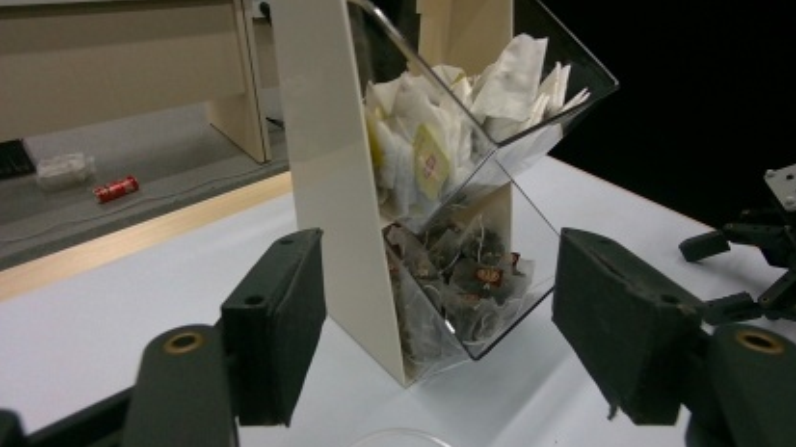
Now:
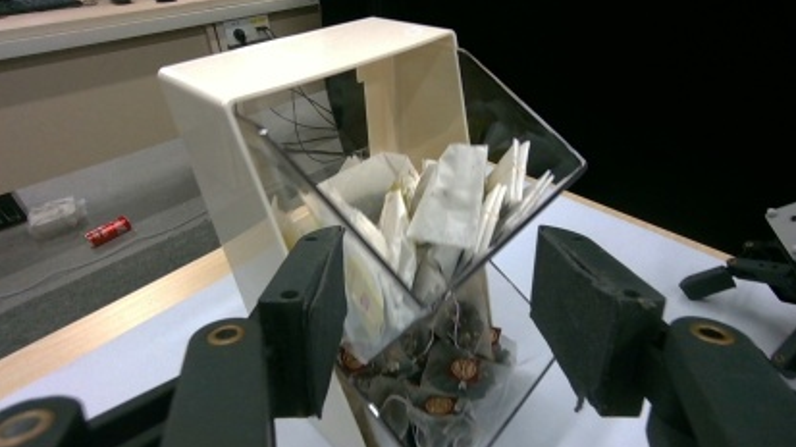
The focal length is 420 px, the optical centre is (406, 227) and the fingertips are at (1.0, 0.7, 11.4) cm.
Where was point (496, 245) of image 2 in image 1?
[543, 123]
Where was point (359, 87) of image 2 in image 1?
[417, 18]
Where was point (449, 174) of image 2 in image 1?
[512, 60]
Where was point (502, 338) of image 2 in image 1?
[520, 260]
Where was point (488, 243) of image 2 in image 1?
[537, 124]
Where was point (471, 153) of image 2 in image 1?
[532, 44]
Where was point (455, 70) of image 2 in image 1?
[509, 0]
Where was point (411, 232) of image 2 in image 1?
[474, 109]
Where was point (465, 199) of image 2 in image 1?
[524, 82]
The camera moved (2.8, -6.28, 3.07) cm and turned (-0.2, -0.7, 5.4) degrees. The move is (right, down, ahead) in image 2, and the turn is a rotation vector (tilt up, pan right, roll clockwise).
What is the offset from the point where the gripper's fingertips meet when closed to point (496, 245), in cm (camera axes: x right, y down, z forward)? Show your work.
In image 1: (543, 123)
Lens distortion: small
Without the rotation = (543, 123) rotated by (0.2, 0.7, -5.4) degrees = (538, 108)
Disparity in y = 108 − 245 = -137 px
Pixels from centre = 108 − 227 = -119 px
Depth = (focal length × move down − pixels from centre × move ahead) ÷ disparity = (420 × (-6.28) − (-119) × 3.07) ÷ (-137) = (-2637.6 − (-365.33)) ÷ (-137) = -2272.27 ÷ (-137) = 16.6 cm
Right of the camera = (x − centre x) × depth ÷ focal length = (496 − 406) × 16.6 ÷ 420 = 3.6 cm
Down from the camera = (y − centre y) × depth ÷ focal length = (245 − 227) × 16.6 ÷ 420 = 0.7 cm
From the fingertips = (right, down, depth) − fingertips = (3.6, 0.7, 16.6) − (1.0, 0.7, 11.4) = (2.6, 0.0, 5.2) cm
Between the fingers? no
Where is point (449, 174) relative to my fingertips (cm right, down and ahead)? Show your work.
In image 1: (512, 60)
Lens distortion: small
Without the rotation = (512, 60) rotated by (0.2, 0.7, -5.4) degrees = (501, 48)
Disparity in y = 48 − 174 = -126 px
Pixels from centre = 48 − 227 = -179 px
Depth = (focal length × move down − pixels from centre × move ahead) ÷ disparity = (420 × (-6.28) − (-179) × 3.07) ÷ (-126) = (-2637.6 − (-549.53)) ÷ (-126) = -2088.07 ÷ (-126) = 16.6 cm
Right of the camera = (x − centre x) × depth ÷ focal length = (449 − 406) × 16.6 ÷ 420 = 1.7 cm
Down from the camera = (y − centre y) × depth ÷ focal length = (174 − 227) × 16.6 ÷ 420 = -2.1 cm
From the fingertips = (right, down, depth) − fingertips = (1.7, -2.1, 16.6) − (1.0, 0.7, 11.4) = (0.7, -2.8, 5.2) cm
Between the fingers? no
